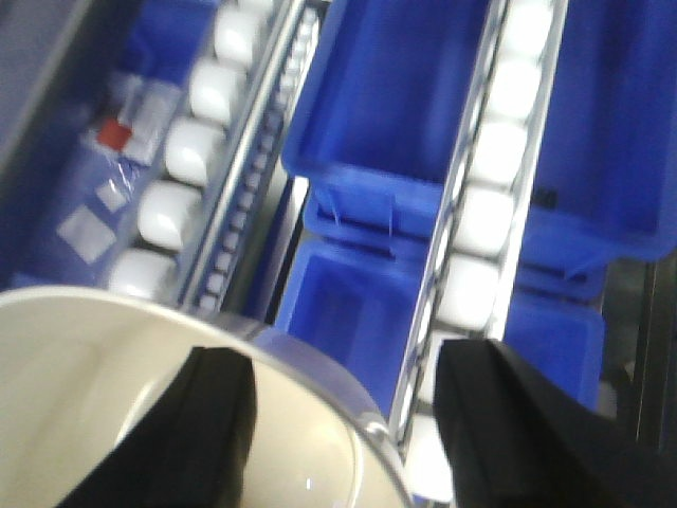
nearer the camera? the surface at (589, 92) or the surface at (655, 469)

surface at (655, 469)

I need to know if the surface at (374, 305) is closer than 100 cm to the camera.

Yes

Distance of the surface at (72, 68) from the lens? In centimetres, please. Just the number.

25.5

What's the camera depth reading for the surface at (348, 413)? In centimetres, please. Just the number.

12.7

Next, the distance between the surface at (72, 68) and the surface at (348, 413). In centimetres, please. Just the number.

22.1

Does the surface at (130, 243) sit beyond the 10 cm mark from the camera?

Yes

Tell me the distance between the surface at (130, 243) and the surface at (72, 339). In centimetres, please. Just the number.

8.4

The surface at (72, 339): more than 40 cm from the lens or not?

No

